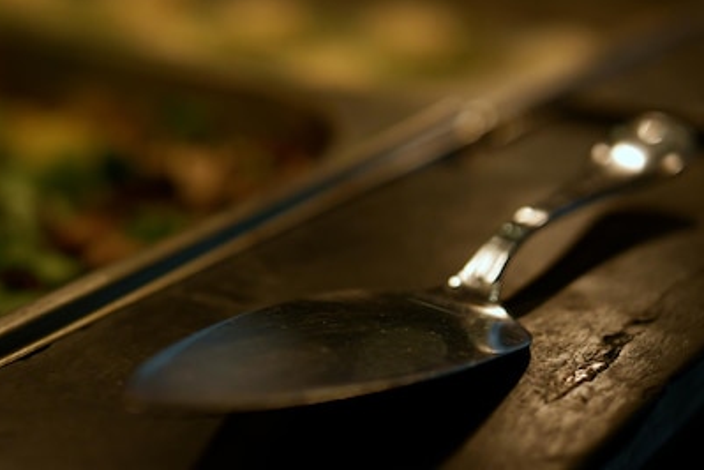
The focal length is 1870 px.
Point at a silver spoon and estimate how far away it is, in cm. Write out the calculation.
Pixel: (392, 320)
Opposite edges: (133, 405), (689, 156)
Span in pixels = √((689 − 133)² + (405 − 156)²) = 609 px
Physical span ≈ 15.0 cm
Depth = focal length × physical span ÷ span in pixels = 1870 × 15.0 ÷ 609 = 46.1 cm
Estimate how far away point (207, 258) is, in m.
0.55
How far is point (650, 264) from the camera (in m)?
0.54
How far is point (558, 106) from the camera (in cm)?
67.8
